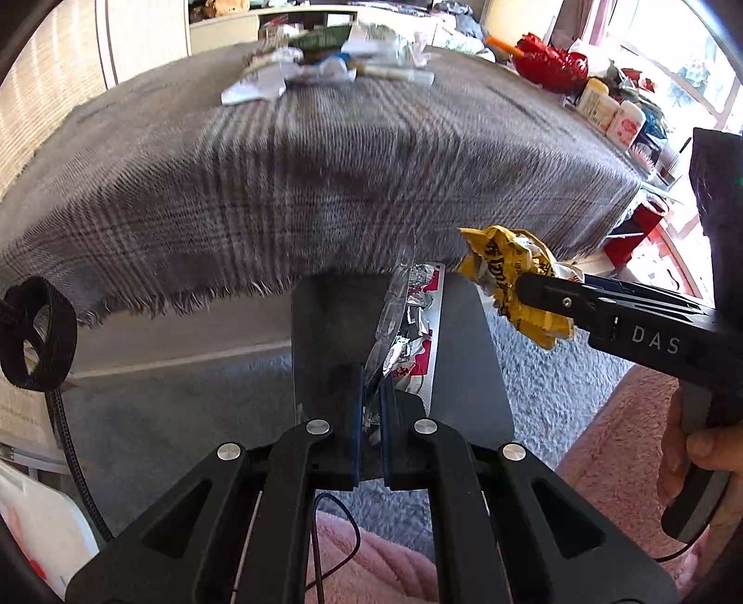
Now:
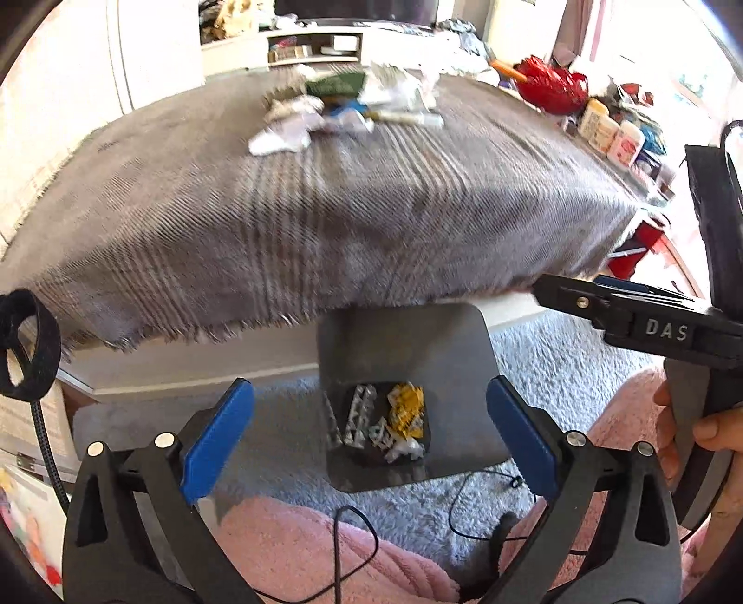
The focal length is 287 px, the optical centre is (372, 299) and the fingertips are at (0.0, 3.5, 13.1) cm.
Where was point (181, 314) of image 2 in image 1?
[144, 281]
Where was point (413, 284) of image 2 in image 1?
[398, 247]
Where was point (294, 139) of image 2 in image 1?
[270, 89]
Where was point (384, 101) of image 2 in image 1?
[370, 51]
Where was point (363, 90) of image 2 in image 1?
[347, 41]
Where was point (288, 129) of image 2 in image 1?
[263, 79]
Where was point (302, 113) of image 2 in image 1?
[280, 62]
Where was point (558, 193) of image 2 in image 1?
[560, 156]
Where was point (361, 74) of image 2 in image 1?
[347, 27]
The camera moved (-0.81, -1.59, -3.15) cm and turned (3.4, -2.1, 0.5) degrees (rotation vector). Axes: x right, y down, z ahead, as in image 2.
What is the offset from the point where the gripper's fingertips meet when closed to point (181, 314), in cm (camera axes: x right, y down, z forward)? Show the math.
Same point in image 1: (144, 281)
Lens distortion: too large to triangulate
Depth by eye ≈ 22.5 cm
Right of the camera ≈ -17.8 cm
Down from the camera ≈ 1.4 cm
From the fingertips = (right, down, depth) - fingertips = (-17.8, 1.4, 22.5) - (0.0, 3.5, 13.1) = (-17.8, -2.1, 9.4) cm
Between the fingers? no
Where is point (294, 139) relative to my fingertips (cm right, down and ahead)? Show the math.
Same point in image 1: (270, 89)
Lens distortion: too large to triangulate
Depth by eye ≈ 20.9 cm
Right of the camera ≈ -6.6 cm
Down from the camera ≈ -13.5 cm
From the fingertips = (right, down, depth) - fingertips = (-6.6, -13.5, 20.9) - (0.0, 3.5, 13.1) = (-6.6, -17.0, 7.8) cm
Between the fingers? no
